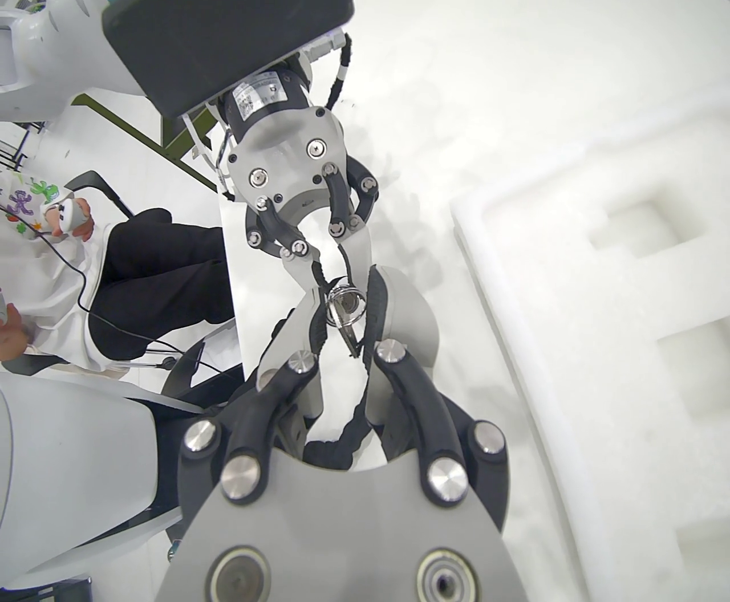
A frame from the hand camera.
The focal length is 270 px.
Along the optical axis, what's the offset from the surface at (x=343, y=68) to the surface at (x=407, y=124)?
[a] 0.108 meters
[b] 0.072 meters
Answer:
[a] 0.108 meters
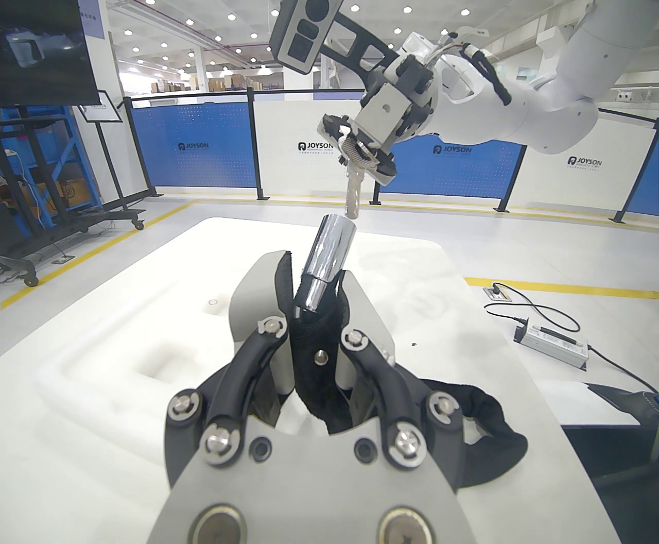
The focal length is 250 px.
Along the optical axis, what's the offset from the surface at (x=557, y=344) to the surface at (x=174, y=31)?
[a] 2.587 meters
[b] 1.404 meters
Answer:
[a] 2.587 meters
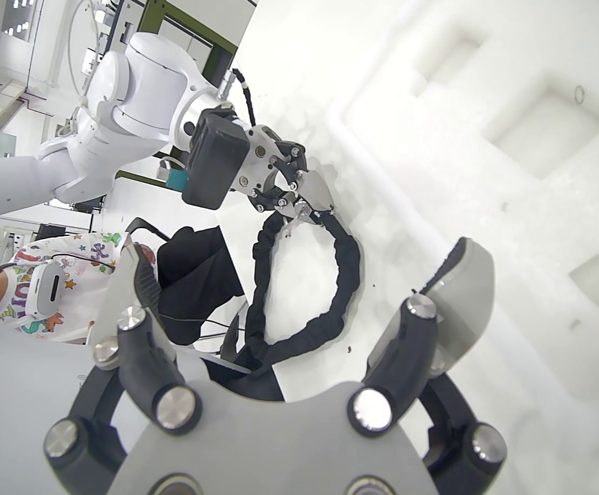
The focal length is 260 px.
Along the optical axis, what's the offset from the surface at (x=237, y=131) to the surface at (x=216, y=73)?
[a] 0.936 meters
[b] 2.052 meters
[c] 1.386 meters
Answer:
[a] 0.936 meters
